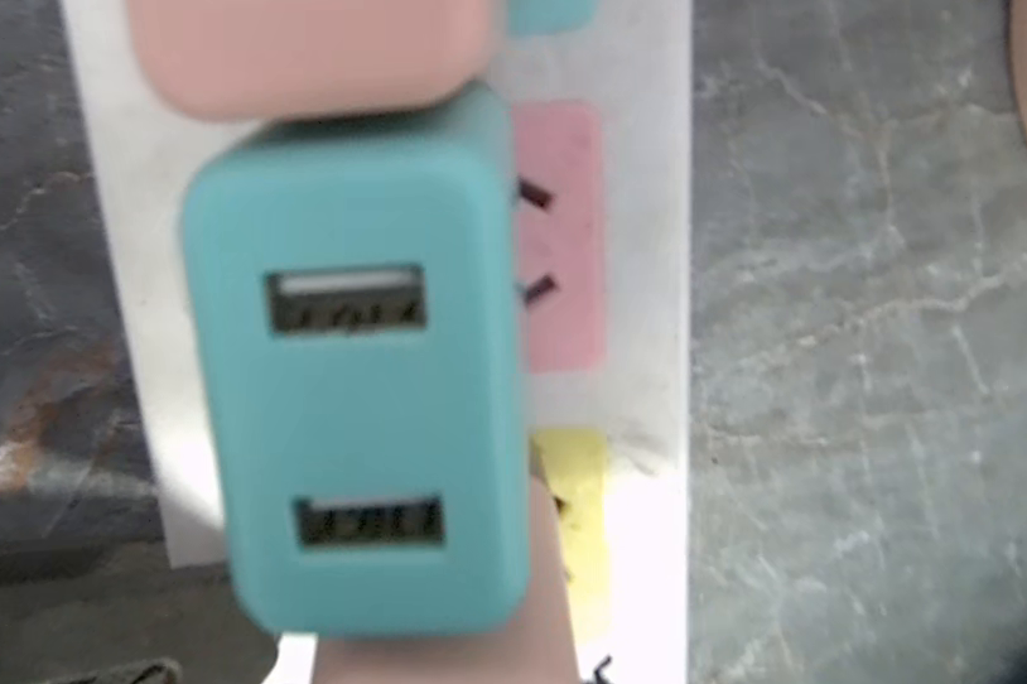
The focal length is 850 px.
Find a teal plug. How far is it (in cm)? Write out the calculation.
Pixel: (345, 222)
Edges: (345, 120), (370, 636)
Size in the image = √((370 − 345)² + (636 − 120)²) = 517 px
Real size ≈ 4.2 cm
Depth = focal length × real size ÷ size in the image = 850 × 4.2 ÷ 517 = 6.9 cm
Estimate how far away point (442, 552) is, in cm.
7.3
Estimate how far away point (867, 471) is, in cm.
15.2
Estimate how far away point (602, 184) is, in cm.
13.8
